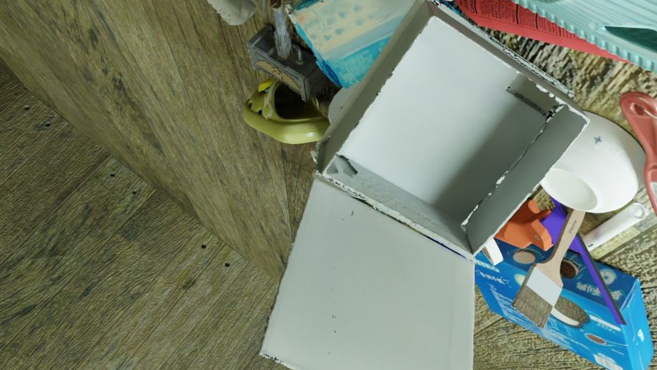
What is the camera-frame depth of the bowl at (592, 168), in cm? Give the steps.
Opposite edges: (624, 129), (573, 209)
Real size across the view ≈ 8.6 cm
Size in pixels = √((624 − 573)² + (209 − 129)²) = 95 px
Focal length ≈ 640 px
Distance from the camera = focal length × real size / size in pixels = 640 × 8.6 / 95 = 57.9 cm
